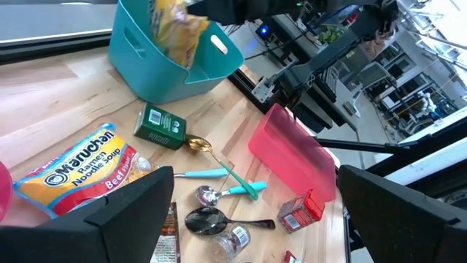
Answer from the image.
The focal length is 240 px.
> Of the left or right border of the picture, which does the packet at (101,164) sit away from?
Options: left | right
right
> Of the packet at (101,164) or the gold spoon at (197,142), which one would someone be wrong to call the one on the left in this photo?
Options: the gold spoon | the packet
the gold spoon
> A curtain is raised over the photo from its bottom edge. Which of the dark spoon at (206,221) or the gold spoon at (197,142) gets covered first?
Options: the dark spoon | the gold spoon
the dark spoon
> Quick one, camera's view: which side of the gold spoon at (197,142) is closer to the gripper, right or left?
Options: right | left
right
> Scrolling through this picture from its lower end, which of the gold spoon at (197,142) or the dark spoon at (206,221) do you come across first?
Options: the gold spoon | the dark spoon
the dark spoon
